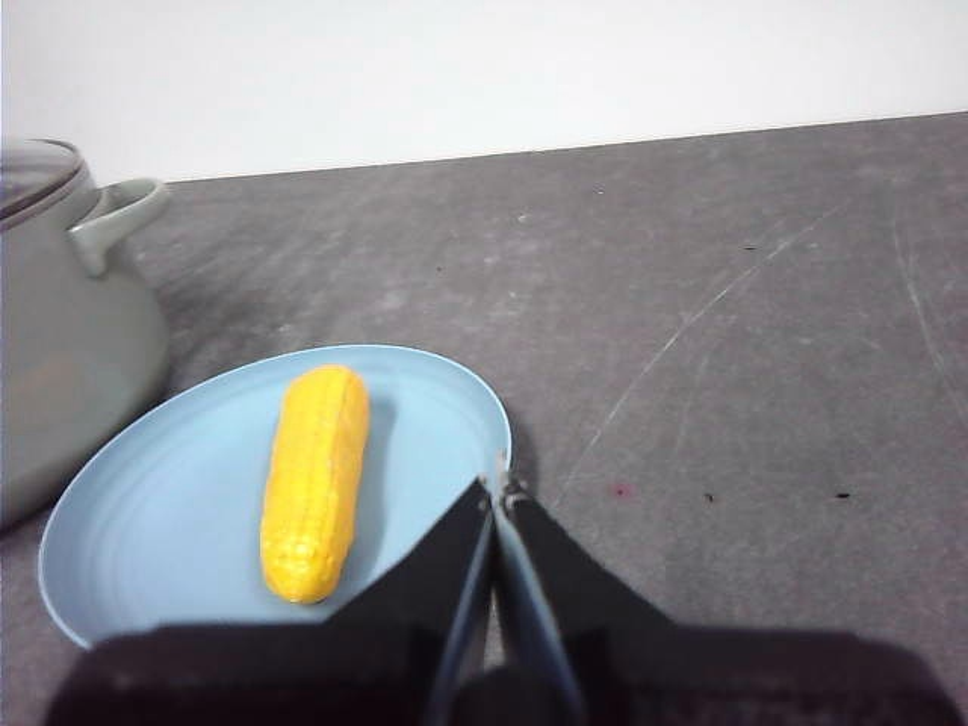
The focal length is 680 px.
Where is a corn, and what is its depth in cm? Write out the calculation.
Position in the image: (324, 419)
Opposite edges: (268, 477), (356, 489)
Size in pixels = sqrt((356 - 268)^2 + (489 - 477)^2) = 89 px
True size ≈ 3.6 cm
Distance = focal length * true size / size in pixels = 680 * 3.6 / 89 = 27.5 cm
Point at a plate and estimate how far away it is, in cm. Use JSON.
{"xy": [148, 543], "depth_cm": 29.6}
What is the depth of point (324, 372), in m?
0.337
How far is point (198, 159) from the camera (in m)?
0.795
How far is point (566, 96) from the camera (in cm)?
71.5
